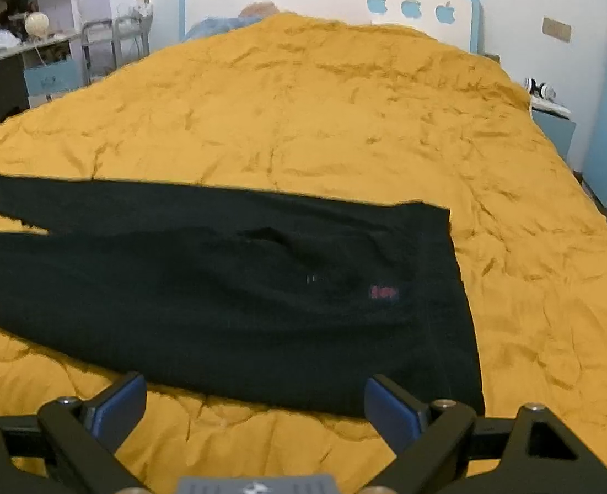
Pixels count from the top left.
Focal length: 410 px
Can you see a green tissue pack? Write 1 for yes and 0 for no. 0
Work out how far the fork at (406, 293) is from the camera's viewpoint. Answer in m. No fork visible.
